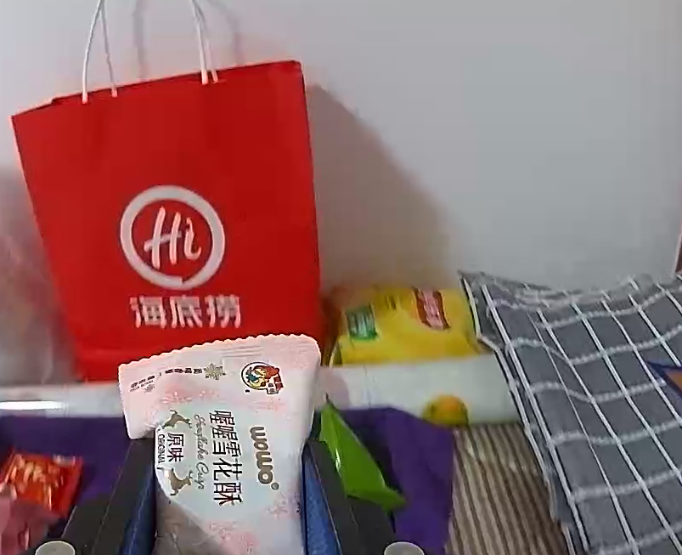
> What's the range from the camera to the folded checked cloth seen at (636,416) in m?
0.365 meters
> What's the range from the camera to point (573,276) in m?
0.560 meters
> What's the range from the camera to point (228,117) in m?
0.344 meters
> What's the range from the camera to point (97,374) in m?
0.439 meters
